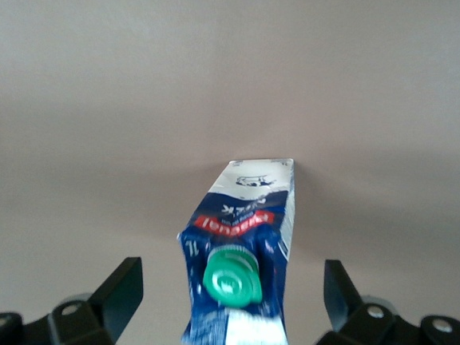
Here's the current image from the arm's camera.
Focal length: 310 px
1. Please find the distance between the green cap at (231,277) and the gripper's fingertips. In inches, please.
About 0.4 in straight-line.
